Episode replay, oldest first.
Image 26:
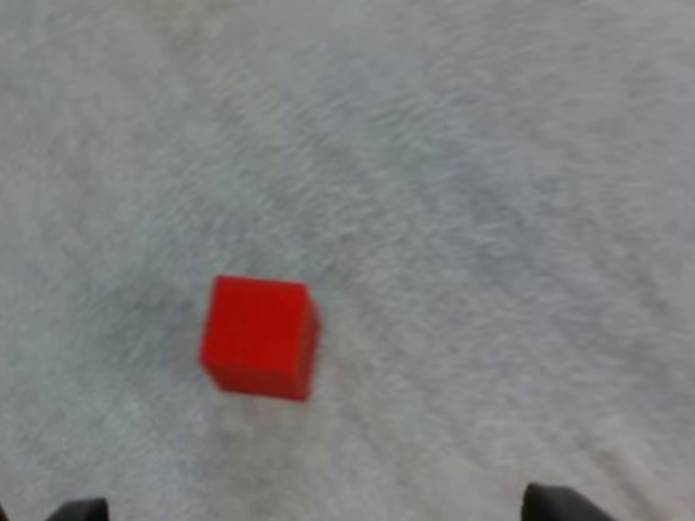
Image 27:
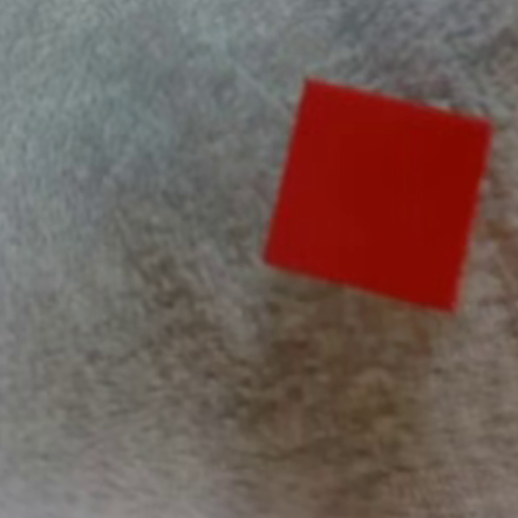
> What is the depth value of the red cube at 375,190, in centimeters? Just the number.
21.1
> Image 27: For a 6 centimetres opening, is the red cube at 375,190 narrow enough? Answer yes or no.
Yes.
